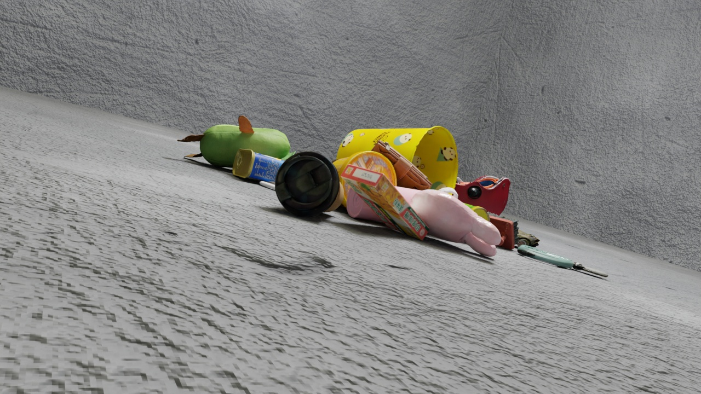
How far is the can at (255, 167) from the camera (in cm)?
102.6
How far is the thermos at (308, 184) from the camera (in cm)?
75.0
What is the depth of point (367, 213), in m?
0.854
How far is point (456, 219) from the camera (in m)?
0.781
